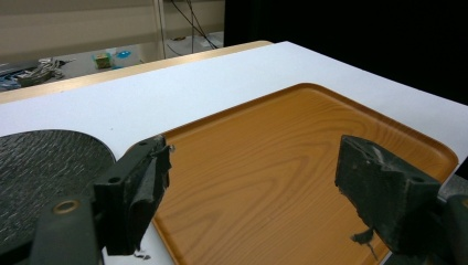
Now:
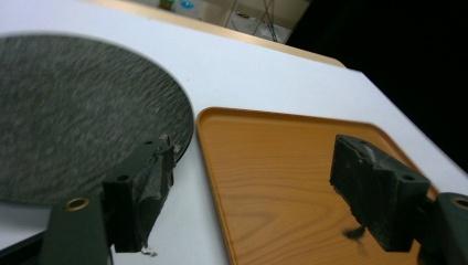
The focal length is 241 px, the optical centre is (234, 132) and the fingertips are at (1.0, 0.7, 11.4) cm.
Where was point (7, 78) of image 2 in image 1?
out of view
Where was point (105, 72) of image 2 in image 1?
[22, 161]
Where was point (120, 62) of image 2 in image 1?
[35, 145]
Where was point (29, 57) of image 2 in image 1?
out of view
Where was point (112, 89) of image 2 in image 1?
[33, 173]
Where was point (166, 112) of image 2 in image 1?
[92, 169]
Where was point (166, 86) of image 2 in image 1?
[85, 146]
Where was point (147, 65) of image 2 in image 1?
[62, 135]
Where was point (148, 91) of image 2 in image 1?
[69, 158]
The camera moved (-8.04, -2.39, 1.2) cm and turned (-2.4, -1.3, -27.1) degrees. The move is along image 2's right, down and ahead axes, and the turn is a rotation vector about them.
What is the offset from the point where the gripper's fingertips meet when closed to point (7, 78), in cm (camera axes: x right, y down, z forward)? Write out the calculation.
In image 1: out of view, so can't triangulate
Depth by eye ≈ 21.4 cm
Right of the camera ≈ -20.4 cm
Down from the camera ≈ -4.8 cm
From the fingertips = (right, down, depth) − fingertips = (-20.4, -4.8, 21.4) − (1.0, 0.7, 11.4) = (-21.4, -5.5, 10.0) cm
If I closed now, would that point be between the fingertips? no
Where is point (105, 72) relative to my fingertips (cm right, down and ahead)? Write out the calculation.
In image 1: (22, 161)
Lens distortion: small
Corrected for the turn = (22, 161) rotated by (2.4, 1.3, 27.1) degrees = (43, 54)
Disparity in x = 43 − 105 = -62 px
Pixels from centre = 43 − 234 = -191 px
Depth = (focal length × move right − pixels from centre × move ahead) / disparity = (241 × (-8.04) − (-191) × 1.2) / (-62) = (-1937.64 − (-229.2)) / (-62) = -1708.44 / (-62) = 27.6 cm
Right of the camera ≈ -14.9 cm
Down from the camera ≈ -7.0 cm
From the fingertips = (right, down, depth) − fingertips = (-14.9, -7.0, 27.6) − (1.0, 0.7, 11.4) = (-15.9, -7.7, 16.2) cm
If I closed now, would that point be between the fingertips? no
